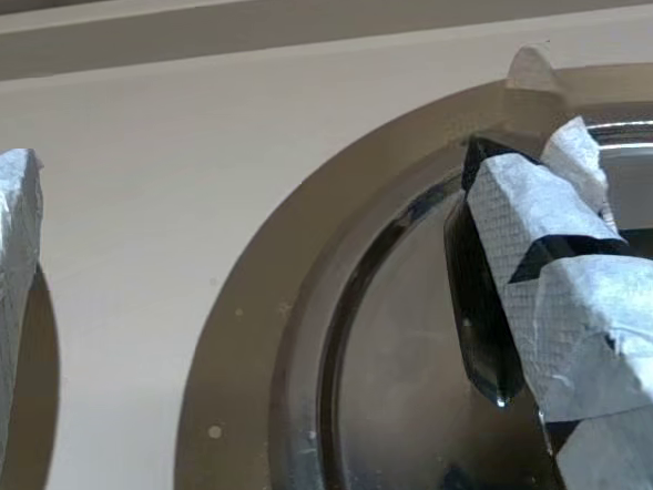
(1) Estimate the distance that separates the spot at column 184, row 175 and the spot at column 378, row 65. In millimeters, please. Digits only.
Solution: 96
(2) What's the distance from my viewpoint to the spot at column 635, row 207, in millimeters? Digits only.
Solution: 265
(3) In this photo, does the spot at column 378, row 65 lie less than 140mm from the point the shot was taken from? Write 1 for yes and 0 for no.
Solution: 0
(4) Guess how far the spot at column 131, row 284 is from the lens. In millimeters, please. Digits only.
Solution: 257
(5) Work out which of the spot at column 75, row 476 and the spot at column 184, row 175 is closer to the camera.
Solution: spot at column 75, row 476
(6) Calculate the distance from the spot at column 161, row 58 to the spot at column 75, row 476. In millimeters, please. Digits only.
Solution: 184
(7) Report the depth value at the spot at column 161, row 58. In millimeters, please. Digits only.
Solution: 315
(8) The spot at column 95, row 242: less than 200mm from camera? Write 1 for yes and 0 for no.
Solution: 0
